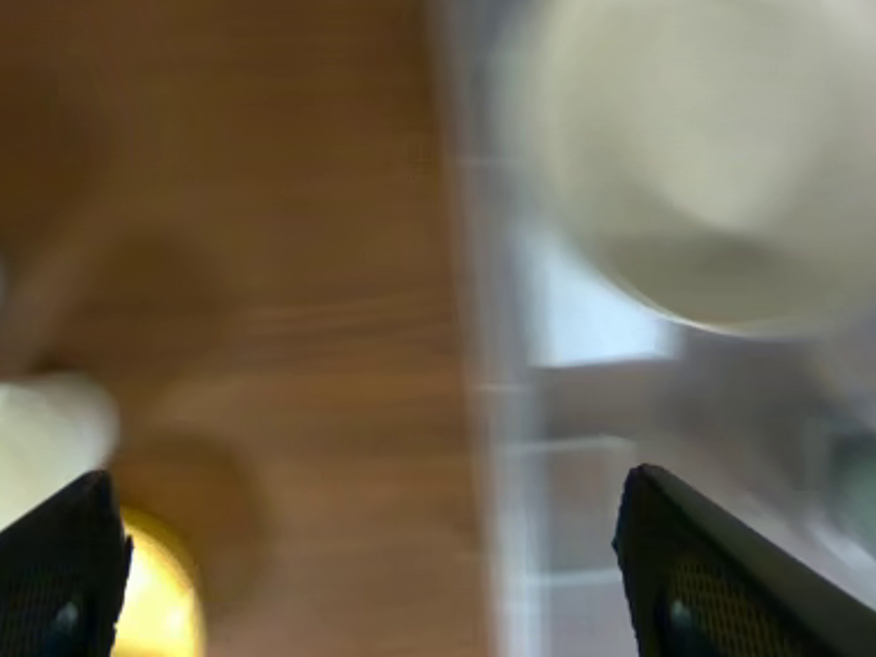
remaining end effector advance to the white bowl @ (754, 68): 30.1 centimetres
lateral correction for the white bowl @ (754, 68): 18.7 centimetres right
